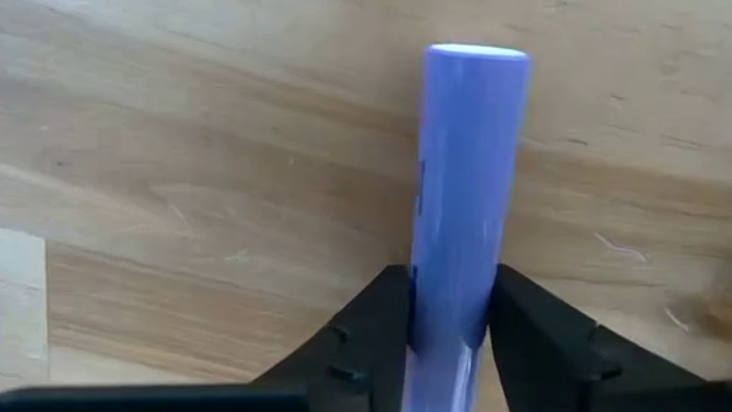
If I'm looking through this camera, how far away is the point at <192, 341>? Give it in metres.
0.110
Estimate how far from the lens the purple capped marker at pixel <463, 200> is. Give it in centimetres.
8.0
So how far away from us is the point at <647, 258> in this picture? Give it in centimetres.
9.3
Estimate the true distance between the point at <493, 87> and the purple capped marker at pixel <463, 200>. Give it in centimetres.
2.0
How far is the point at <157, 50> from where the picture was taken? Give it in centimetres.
8.5
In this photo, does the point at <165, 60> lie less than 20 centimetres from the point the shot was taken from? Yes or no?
Yes.
